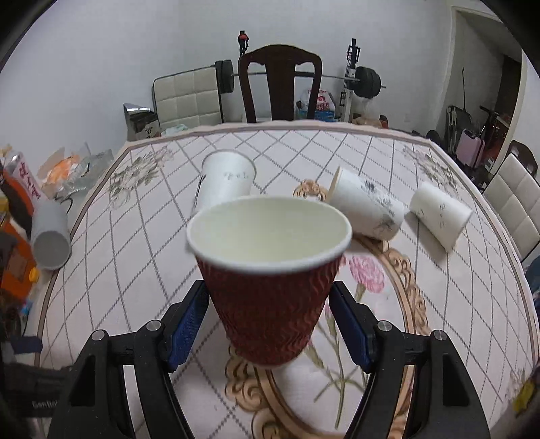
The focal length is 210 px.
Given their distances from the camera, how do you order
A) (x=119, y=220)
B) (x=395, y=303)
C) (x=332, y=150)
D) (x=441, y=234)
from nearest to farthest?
1. (x=395, y=303)
2. (x=441, y=234)
3. (x=119, y=220)
4. (x=332, y=150)

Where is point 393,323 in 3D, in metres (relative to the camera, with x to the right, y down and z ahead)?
(0.129, 0.097, 0.170)

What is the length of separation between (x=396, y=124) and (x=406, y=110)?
10.36 inches

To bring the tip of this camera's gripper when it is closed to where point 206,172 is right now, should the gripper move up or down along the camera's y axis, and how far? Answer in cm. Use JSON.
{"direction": "up", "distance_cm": 10.3}

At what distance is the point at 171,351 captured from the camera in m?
0.06

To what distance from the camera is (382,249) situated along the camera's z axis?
22.8 cm

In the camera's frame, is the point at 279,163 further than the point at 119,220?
Yes

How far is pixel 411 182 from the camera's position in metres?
0.32

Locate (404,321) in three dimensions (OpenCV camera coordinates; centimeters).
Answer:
(14.4, 9.8, 16.9)

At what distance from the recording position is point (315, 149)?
373 millimetres

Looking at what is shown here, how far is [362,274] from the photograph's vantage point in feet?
0.69

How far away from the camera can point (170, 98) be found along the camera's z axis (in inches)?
37.30

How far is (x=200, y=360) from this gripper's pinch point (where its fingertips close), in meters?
0.11

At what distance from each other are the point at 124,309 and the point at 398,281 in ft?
1.03

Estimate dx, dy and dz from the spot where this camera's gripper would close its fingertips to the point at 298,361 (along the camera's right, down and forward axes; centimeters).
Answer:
(2.6, 8.0, 2.7)

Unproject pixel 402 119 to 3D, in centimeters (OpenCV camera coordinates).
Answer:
(173.6, -141.7, 199.9)

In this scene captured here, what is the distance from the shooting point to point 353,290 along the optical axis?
198 mm

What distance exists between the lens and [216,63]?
4.248 ft

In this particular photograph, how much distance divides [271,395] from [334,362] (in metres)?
0.06

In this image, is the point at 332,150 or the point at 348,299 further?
the point at 332,150

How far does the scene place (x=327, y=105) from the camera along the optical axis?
1611mm

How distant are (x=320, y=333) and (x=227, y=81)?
6.181ft

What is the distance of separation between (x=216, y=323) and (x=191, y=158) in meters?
0.31

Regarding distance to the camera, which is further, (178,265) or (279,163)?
(279,163)

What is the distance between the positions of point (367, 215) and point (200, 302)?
0.597 feet

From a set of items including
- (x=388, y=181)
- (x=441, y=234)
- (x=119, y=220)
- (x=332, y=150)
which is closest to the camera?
(x=441, y=234)

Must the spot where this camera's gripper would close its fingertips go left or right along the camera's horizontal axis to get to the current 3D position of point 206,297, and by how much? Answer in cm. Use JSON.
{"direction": "left", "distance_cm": 3.4}
